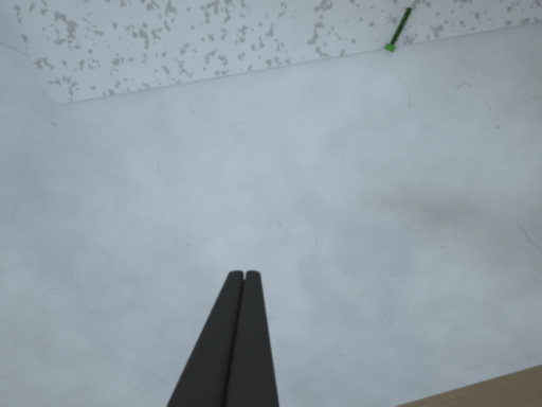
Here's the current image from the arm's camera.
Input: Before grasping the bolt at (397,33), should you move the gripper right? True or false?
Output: true
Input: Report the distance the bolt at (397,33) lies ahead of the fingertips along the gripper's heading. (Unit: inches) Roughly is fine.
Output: 4
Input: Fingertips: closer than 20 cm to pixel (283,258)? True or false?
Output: true
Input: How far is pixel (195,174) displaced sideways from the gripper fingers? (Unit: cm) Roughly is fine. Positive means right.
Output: -4
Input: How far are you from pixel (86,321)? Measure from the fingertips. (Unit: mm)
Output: 230
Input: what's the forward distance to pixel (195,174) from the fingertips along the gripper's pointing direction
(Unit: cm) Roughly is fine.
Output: 11
